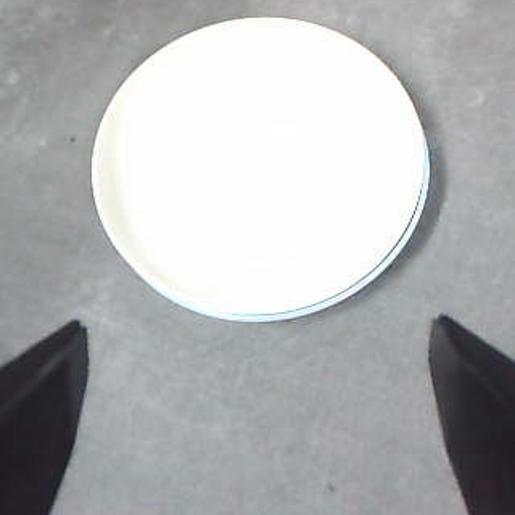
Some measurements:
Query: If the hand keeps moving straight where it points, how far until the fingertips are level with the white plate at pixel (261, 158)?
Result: 34.1 cm more.
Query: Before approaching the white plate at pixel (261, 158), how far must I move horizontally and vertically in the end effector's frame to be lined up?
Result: You'd move 0.2 cm right and 9.4 cm down.
